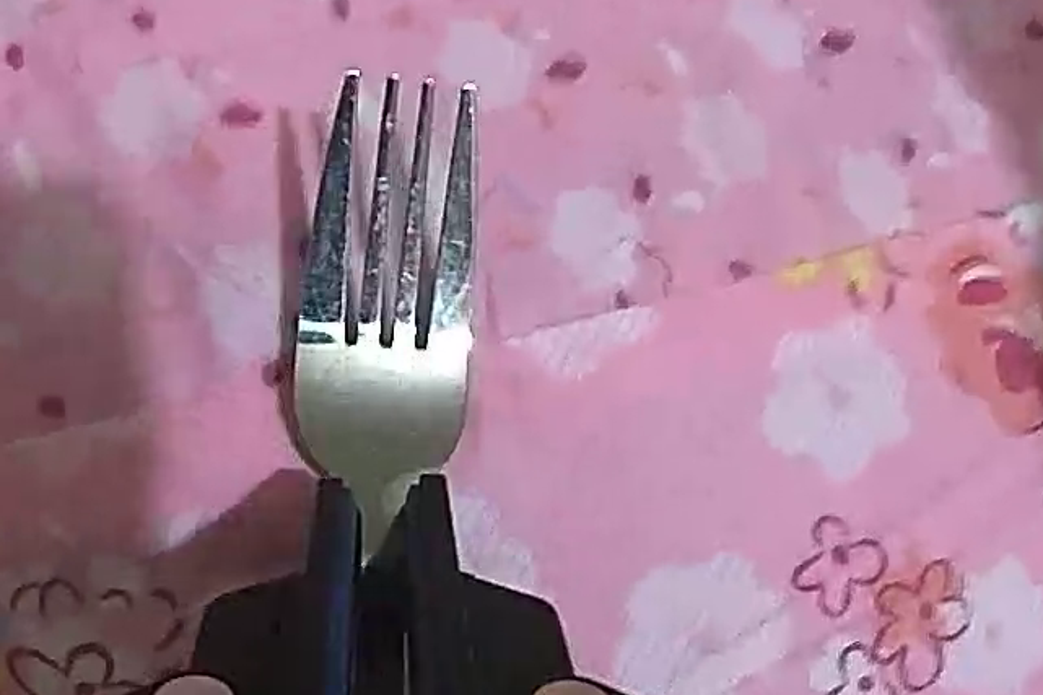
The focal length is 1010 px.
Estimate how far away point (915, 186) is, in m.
0.156
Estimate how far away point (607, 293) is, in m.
0.145
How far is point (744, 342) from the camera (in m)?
0.143
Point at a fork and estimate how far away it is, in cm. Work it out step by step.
Location: (381, 354)
Edge pixels: (378, 544), (390, 76)
Apparent size = √((390 − 378)² + (544 − 76)²) = 468 px
Real size ≈ 6.8 cm
Distance from the camera = focal length × real size ÷ apparent size = 1010 × 6.8 ÷ 468 = 14.7 cm
